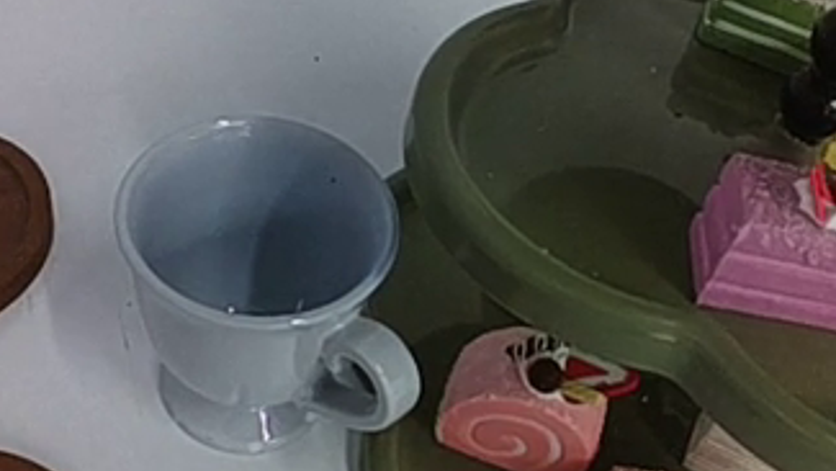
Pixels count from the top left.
Question: If the green cake's image x-coordinate (increasing rightward) were mistakenly reported using the pale blue cup's, would the value be too small or too large?
Answer: too small

Question: With image x growing to the right, if the target is the green cake and the gripper is at the pale blue cup, is the error (target x minus gripper x) negative or positive?
Answer: positive

Question: After a quarter turn clockwise of the image, which of the pale blue cup or the green cake lies closer to the right edge?
Answer: the green cake

Question: Suppose a robot must pull the olive-green three-tier stand at <574, 124>, not push it, so it ends up further off-centre in the image. Which side of the olive-green three-tier stand at <574, 124> should the gripper hold, right or left?
Answer: right

